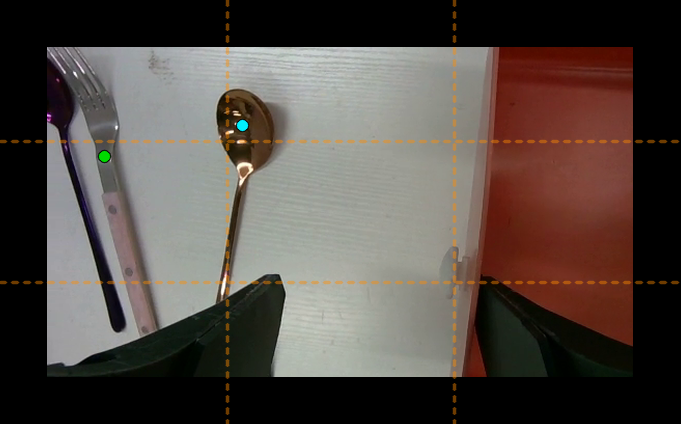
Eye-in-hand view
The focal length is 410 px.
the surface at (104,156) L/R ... Left
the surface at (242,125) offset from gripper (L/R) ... 3.2 in to the left
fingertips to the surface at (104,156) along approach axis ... 5.5 in
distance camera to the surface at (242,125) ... 9.6 in
